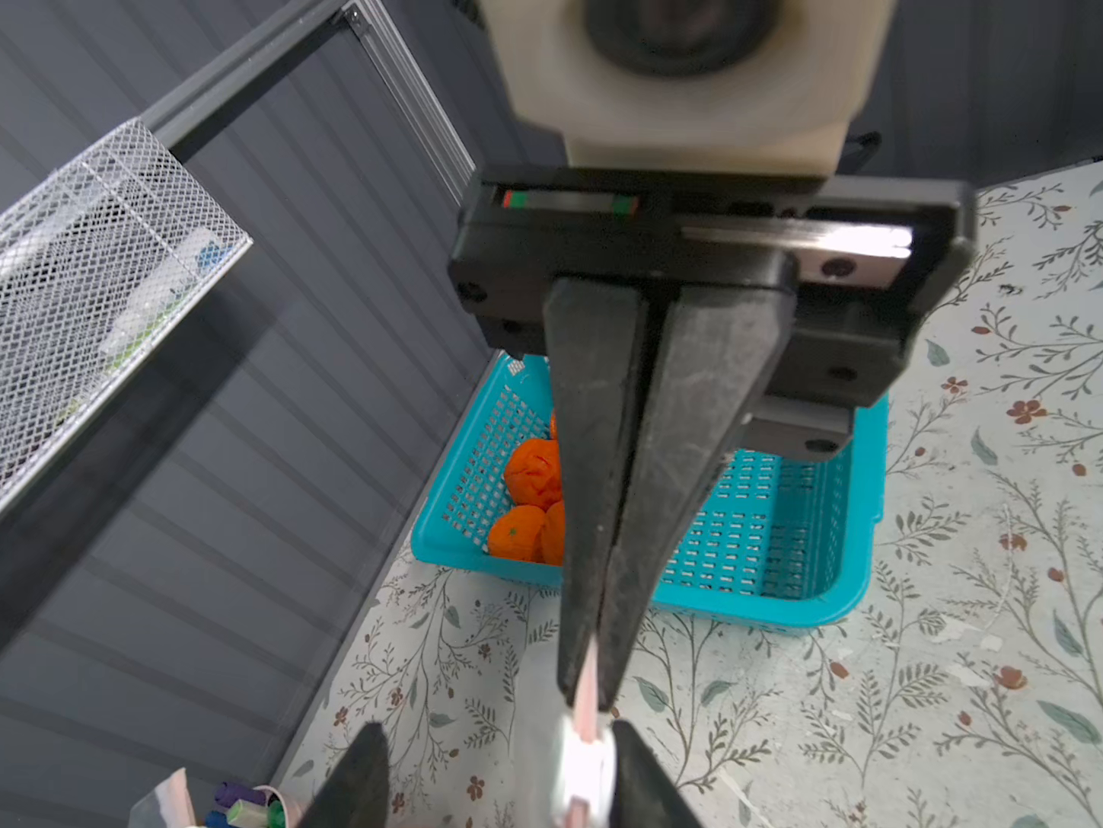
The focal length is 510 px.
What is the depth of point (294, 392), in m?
0.59
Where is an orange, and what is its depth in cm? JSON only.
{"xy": [534, 471], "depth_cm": 49.8}
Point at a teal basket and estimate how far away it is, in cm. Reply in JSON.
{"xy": [773, 557], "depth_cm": 38.8}
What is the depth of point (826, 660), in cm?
33.4
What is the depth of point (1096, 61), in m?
0.43
